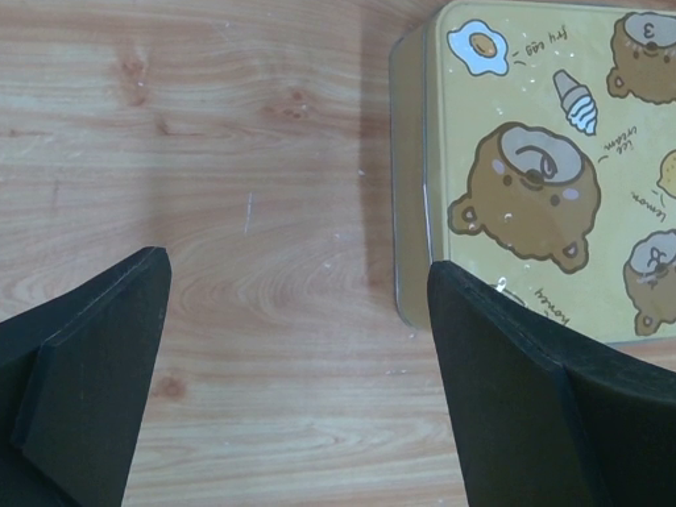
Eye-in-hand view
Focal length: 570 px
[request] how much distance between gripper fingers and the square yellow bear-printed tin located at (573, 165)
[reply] About 21.4 cm.
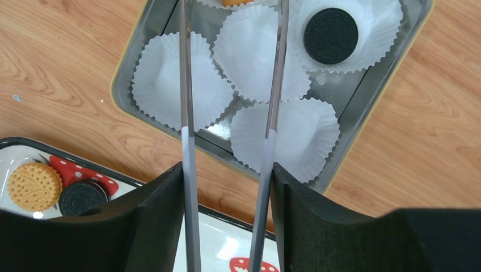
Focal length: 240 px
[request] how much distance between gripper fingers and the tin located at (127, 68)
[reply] About 11.1 cm.
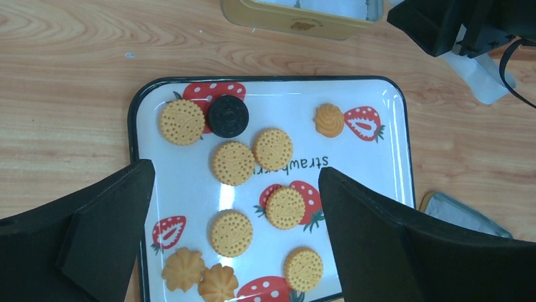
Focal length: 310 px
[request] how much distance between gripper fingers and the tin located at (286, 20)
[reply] About 25.3 cm.
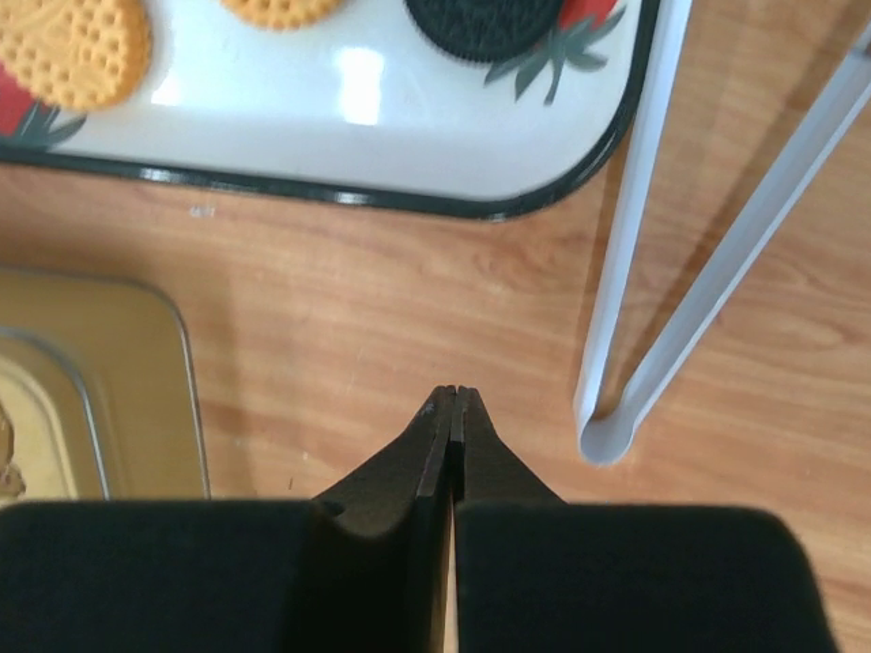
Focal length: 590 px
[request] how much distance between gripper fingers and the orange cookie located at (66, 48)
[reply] About 16.2 cm.
